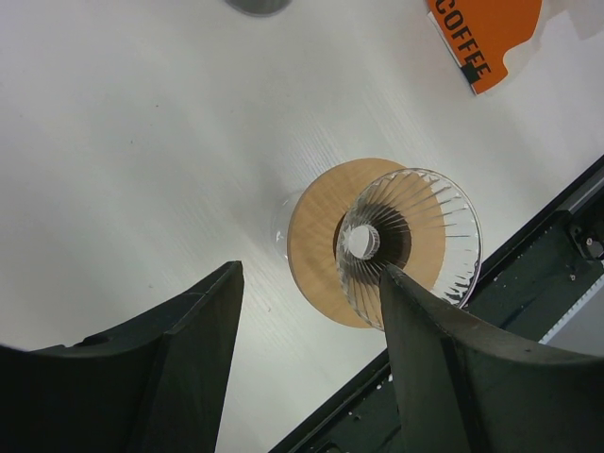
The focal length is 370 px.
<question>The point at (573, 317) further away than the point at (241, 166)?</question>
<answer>yes</answer>
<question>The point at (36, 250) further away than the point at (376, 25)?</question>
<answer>no</answer>
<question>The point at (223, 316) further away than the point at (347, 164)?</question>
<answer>no</answer>
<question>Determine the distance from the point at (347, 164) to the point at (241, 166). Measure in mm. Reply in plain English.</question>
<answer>The segment joining the point at (347, 164) and the point at (241, 166) has a length of 153 millimetres.</answer>
